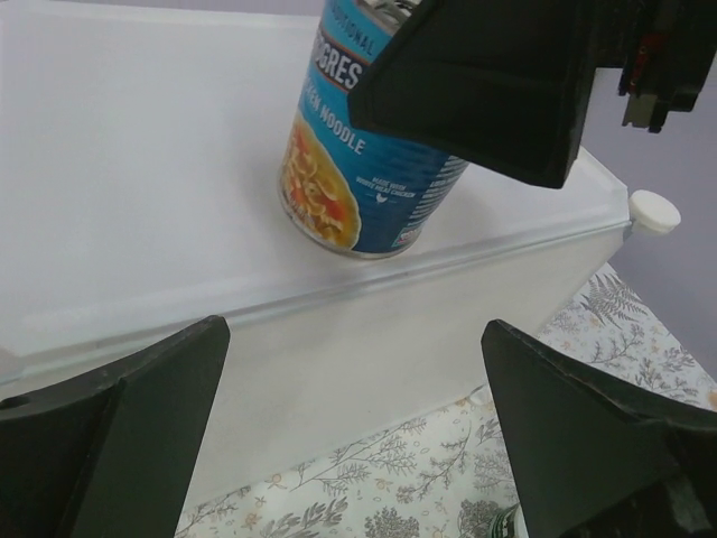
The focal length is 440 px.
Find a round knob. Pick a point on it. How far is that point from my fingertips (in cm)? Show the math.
Where the fingertips would meet: pixel (350, 329), depth ≈ 14.9 cm
Round knob: pixel (654, 211), depth ≈ 29.9 cm
Forward = object depth − fingertip depth = 29.9 − 14.9 = 15.0 cm
Right of the fingertips ≈ 20.8 cm
Down from the fingertips ≈ -6.3 cm
Straight-line distance = √(forward² + right² + down²) = √(15.0² + 20.8² + (-6.3)²) = 26.4 cm
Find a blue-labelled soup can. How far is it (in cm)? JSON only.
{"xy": [359, 178], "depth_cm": 18.1}
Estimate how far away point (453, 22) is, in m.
0.12
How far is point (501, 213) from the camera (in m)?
0.28
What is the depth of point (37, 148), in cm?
22.6
